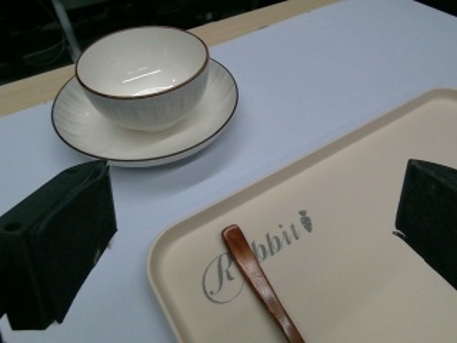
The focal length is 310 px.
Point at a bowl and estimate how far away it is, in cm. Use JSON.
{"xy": [140, 69], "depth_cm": 31.2}
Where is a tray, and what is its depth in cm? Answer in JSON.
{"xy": [362, 290], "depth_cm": 21.3}
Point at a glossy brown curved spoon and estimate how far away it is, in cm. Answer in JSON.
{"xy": [233, 236], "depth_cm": 23.3}
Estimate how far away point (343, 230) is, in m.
0.242
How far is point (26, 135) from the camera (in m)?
0.314
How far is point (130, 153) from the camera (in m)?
0.286
